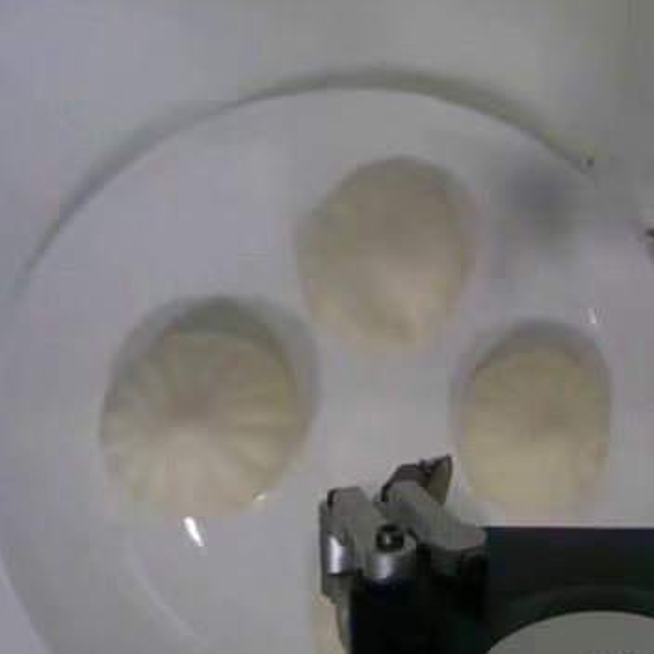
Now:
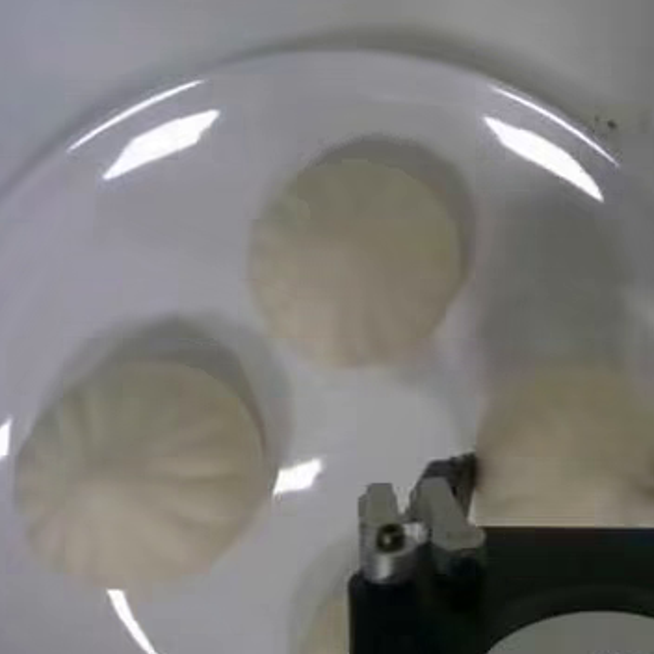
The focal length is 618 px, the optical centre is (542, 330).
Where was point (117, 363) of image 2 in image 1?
[177, 334]
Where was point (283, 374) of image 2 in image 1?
[314, 351]
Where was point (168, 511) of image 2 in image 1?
[235, 452]
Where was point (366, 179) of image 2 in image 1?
[393, 193]
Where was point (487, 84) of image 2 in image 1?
[495, 124]
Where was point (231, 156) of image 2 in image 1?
[283, 168]
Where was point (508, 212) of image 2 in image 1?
[505, 227]
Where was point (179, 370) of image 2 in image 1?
[236, 341]
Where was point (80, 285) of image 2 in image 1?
[151, 267]
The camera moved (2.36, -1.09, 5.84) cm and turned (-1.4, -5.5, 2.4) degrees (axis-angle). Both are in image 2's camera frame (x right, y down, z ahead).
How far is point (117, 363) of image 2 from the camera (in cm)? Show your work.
Match in image 1: (177, 334)
Lens distortion: small
With the camera's turn undone = (177, 334) rotated by (1.4, 5.5, -2.4) degrees = (253, 332)
Disparity in x = 253 - 117 = 136 px
Pixels from centre = 253 - 542 = -289 px
Depth = (focal length · move right - pixels from centre · move ahead) / disparity = (618 · 2.36 - (-289) · 5.84) / 136 = (1458.48 - (-1687.76)) / 136 = 3146.24 / 136 = 23.1 cm
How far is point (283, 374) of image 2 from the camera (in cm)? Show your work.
Match in image 1: (314, 351)
Lens distortion: small
With the camera's turn undone = (314, 351) rotated by (1.4, 5.5, -2.4) degrees = (380, 344)
Disparity in x = 380 - 283 = 97 px
Pixels from centre = 380 - 542 = -162 px
Depth = (focal length · move right - pixels from centre · move ahead) / disparity = (618 · 2.36 - (-162) · 5.84) / 97 = (1458.48 - (-946.08)) / 97 = 2404.56 / 97 = 24.8 cm
